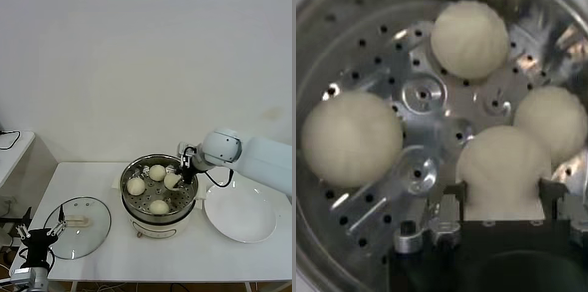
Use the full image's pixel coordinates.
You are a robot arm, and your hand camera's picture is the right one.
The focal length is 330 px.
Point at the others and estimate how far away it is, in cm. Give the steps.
Pixel: (352, 137)
Endpoints: (307, 162), (398, 117)
Size in the image = sqrt((398 - 307)^2 + (162 - 117)^2) = 102 px
Physical size ≈ 7.1 cm
Distance from the camera = focal length * physical size / size in the image = 330 * 7.1 / 102 = 23.0 cm
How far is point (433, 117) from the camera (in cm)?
29.7
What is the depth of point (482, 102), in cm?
31.1
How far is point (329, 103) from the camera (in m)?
0.241
